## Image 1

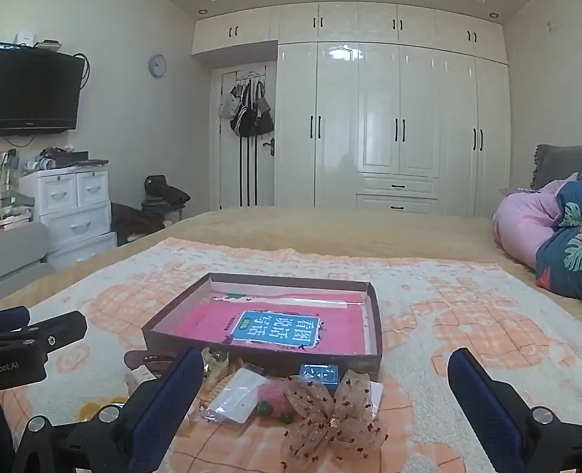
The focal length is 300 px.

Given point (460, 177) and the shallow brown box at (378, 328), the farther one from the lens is point (460, 177).
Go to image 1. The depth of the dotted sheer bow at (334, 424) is 0.2 metres.
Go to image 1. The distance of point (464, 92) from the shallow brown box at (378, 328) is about 3.0 metres.
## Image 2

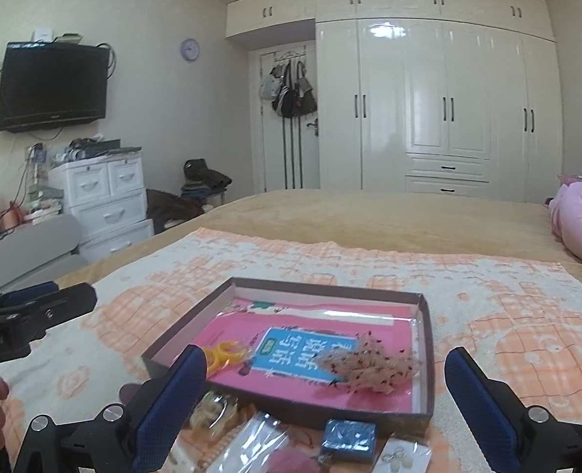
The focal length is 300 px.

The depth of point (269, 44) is 3.0 metres.
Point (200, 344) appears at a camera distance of 0.4 metres.
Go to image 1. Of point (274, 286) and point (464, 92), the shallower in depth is point (274, 286).
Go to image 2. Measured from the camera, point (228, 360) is 0.3 metres away.
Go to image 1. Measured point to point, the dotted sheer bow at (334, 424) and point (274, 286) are 0.3 metres apart.
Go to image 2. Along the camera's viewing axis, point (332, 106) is 2.6 metres out.
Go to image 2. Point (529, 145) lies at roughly 2.0 metres from the camera.
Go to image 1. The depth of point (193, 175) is 3.3 metres.
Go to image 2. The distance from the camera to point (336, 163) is 2.8 metres.
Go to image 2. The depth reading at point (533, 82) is 1.8 metres.
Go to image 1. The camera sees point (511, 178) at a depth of 2.4 metres.
